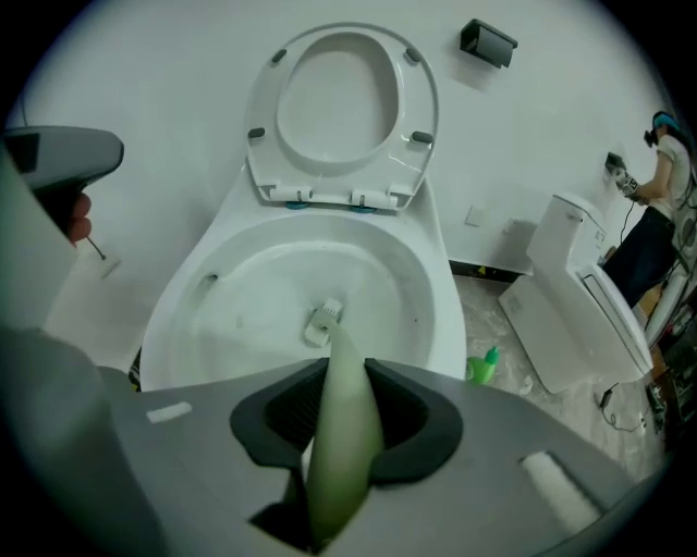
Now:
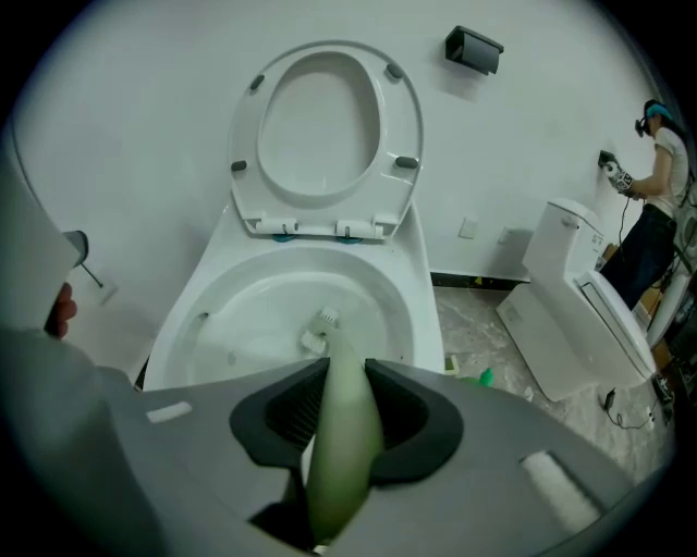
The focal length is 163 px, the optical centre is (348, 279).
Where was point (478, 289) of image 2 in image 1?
[481, 279]
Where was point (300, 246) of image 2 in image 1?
[314, 213]
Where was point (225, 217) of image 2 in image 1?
[240, 181]
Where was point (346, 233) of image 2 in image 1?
[361, 202]
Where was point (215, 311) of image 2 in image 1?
[224, 274]
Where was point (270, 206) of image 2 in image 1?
[285, 173]
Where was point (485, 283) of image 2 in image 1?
[488, 273]
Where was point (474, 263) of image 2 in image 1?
[478, 252]
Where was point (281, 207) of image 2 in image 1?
[297, 174]
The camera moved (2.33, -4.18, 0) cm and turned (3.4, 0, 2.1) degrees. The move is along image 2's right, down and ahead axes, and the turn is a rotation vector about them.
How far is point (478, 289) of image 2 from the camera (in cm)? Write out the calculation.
In image 1: (481, 279)
Lens distortion: too large to triangulate
Depth ≈ 82.0 cm
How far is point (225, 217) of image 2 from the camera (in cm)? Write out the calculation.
In image 1: (240, 181)
Lens distortion: too large to triangulate
Depth ≈ 28.5 cm
